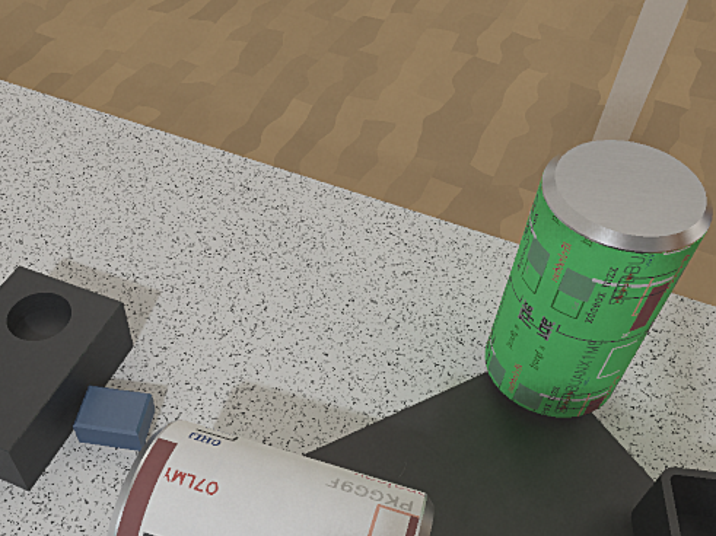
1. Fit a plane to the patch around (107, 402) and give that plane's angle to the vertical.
90°
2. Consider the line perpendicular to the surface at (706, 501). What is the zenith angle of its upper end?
90°
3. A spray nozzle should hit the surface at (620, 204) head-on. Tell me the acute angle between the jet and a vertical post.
0°
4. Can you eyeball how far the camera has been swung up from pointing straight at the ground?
44°
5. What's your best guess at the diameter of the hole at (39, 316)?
1.2 inches
